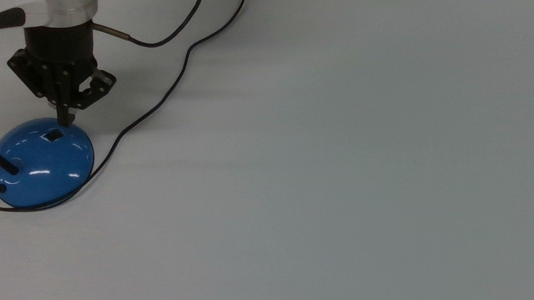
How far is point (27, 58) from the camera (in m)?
0.772
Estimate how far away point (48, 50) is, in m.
0.727
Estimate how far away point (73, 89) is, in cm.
80.7
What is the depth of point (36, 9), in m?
0.674
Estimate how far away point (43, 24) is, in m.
0.693
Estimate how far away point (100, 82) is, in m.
0.794
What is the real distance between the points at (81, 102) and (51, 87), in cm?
3.7
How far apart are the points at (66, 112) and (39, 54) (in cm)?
11.1
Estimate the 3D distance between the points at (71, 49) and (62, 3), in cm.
6.7
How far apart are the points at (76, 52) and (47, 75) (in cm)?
6.4
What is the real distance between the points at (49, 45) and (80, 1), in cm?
6.9
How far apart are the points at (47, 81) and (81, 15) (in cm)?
12.6
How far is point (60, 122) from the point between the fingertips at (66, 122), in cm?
1.4
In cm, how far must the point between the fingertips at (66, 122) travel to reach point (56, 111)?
2.9
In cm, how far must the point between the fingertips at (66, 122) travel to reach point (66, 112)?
3.3
